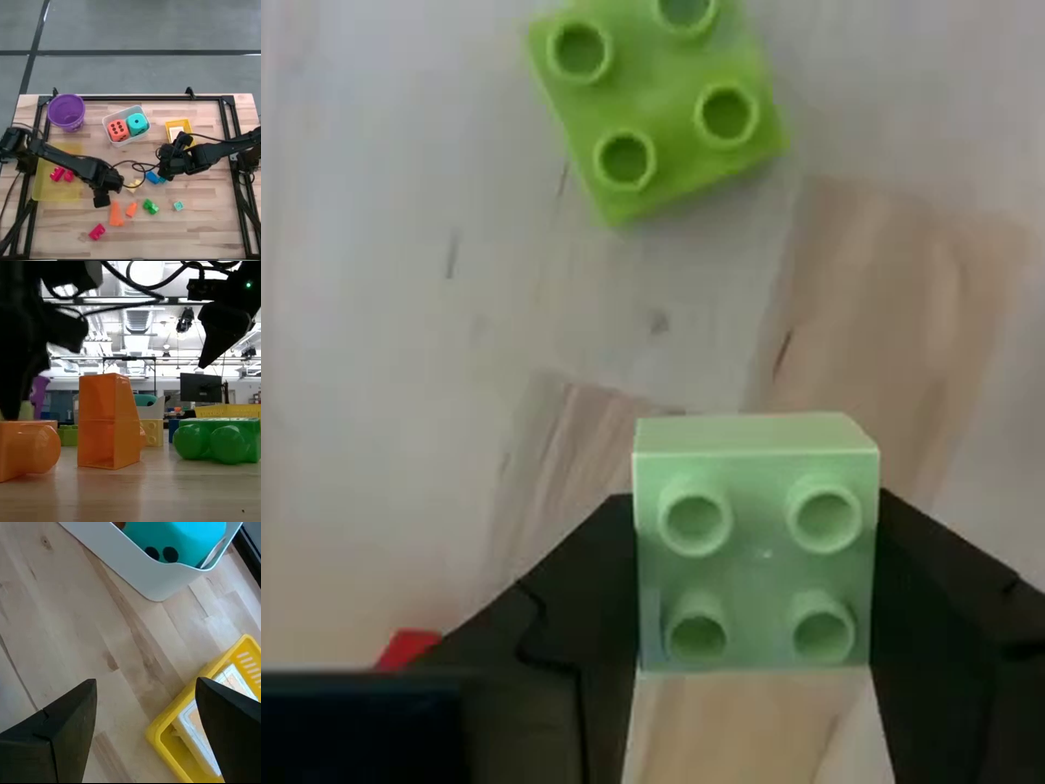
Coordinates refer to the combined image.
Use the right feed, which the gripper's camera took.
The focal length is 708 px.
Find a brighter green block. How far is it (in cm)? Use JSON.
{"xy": [656, 103], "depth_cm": 10.3}
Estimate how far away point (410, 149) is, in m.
0.125
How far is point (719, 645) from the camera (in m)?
0.091
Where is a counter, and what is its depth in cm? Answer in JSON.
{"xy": [364, 327], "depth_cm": 13.4}
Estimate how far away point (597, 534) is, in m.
0.090
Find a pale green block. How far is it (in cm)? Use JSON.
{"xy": [753, 571], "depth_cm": 8.9}
